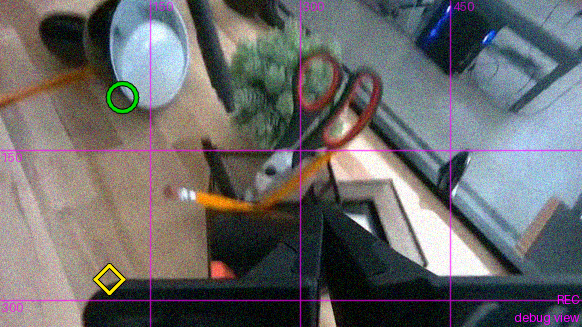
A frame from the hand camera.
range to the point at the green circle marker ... 14.2 inches.
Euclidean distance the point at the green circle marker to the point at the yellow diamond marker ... 8.7 inches.
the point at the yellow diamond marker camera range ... 9.8 inches.
